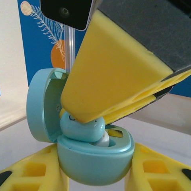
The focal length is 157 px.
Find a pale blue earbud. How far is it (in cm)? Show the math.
Pixel: (82, 128)
Opposite edges: (60, 124), (104, 131)
Apparent size = √((104 - 60)² + (131 - 124)²) = 45 px
Physical size ≈ 2.0 cm
Depth = focal length × physical size / apparent size = 157 × 2.0 / 45 = 7.0 cm
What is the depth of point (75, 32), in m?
0.81
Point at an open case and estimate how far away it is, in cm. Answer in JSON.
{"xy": [94, 159], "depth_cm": 6.2}
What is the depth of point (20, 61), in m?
0.62
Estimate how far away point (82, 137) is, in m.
0.07
